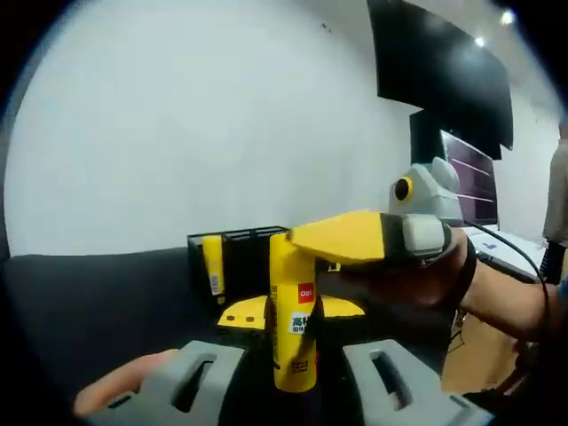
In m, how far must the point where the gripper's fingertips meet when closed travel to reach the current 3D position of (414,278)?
0.117

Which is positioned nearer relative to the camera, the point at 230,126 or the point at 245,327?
the point at 245,327

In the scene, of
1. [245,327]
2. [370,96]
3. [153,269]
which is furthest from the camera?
[370,96]

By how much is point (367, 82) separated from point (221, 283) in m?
1.715

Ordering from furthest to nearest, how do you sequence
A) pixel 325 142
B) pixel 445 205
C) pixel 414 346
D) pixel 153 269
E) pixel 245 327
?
pixel 325 142 > pixel 153 269 > pixel 414 346 > pixel 445 205 > pixel 245 327

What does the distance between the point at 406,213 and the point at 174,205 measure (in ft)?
1.942

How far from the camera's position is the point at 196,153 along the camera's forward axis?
21.17 inches

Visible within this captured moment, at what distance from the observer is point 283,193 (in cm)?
79.0

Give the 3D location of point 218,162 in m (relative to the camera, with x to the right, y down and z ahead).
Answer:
(-0.238, -0.174, 0.597)

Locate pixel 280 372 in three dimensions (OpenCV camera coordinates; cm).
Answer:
(-0.5, 9.9, 8.6)

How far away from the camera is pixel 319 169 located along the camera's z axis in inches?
35.80

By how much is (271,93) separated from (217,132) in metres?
0.308

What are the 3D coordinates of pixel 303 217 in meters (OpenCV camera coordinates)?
(0.069, 0.020, 0.877)

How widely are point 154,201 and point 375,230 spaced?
587mm

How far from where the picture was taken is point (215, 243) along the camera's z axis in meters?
0.260

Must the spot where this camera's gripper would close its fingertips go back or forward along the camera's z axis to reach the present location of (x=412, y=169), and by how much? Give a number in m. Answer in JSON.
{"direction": "forward", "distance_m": 0.028}

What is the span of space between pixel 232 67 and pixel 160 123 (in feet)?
1.208

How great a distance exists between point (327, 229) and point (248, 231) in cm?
32.5

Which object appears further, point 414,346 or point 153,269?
point 153,269

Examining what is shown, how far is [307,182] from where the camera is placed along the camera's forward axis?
87.0 centimetres

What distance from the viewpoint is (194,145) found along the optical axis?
52.8 centimetres

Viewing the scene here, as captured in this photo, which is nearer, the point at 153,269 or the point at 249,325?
the point at 249,325

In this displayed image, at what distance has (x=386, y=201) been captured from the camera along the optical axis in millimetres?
1514

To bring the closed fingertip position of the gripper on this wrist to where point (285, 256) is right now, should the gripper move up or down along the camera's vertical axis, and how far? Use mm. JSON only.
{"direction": "up", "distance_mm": 25}

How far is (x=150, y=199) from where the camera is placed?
0.455 meters

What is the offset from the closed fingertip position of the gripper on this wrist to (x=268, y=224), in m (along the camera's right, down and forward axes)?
(-0.078, -0.004, 0.639)

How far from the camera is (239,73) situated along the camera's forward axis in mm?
576
